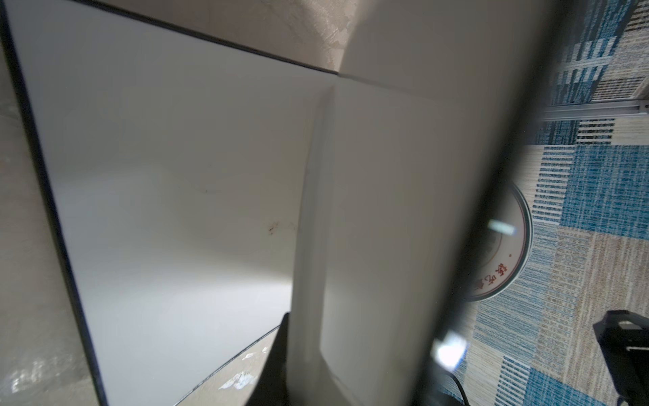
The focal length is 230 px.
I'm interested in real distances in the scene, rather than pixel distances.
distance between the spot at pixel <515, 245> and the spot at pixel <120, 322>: 16.2 inches
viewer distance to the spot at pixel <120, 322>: 5.2 inches
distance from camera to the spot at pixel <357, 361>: 5.7 inches
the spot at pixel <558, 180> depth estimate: 25.8 inches
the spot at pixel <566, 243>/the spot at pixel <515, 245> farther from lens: The spot at pixel <566, 243>
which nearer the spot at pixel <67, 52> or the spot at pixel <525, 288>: The spot at pixel <67, 52>
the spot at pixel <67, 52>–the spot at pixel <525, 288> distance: 40.2 inches
